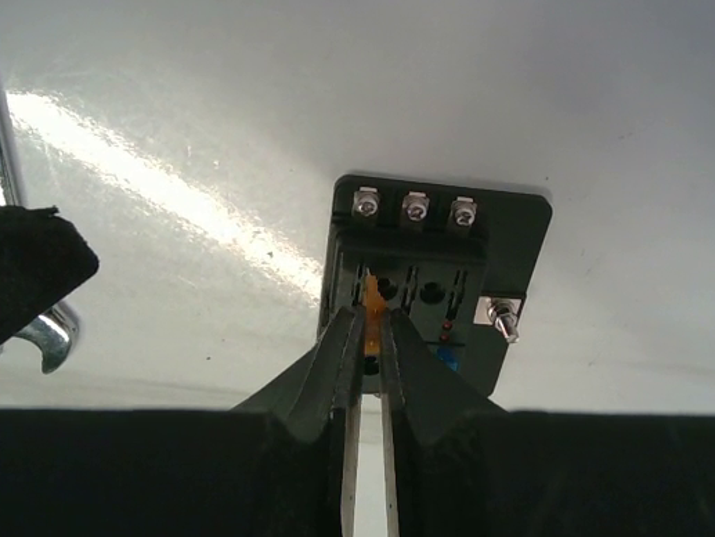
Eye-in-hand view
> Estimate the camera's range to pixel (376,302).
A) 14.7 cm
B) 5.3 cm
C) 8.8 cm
A)
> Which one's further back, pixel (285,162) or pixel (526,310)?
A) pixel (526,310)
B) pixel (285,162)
A)
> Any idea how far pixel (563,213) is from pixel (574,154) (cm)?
2.1 cm
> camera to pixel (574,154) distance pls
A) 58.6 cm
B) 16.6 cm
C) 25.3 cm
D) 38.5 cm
B)
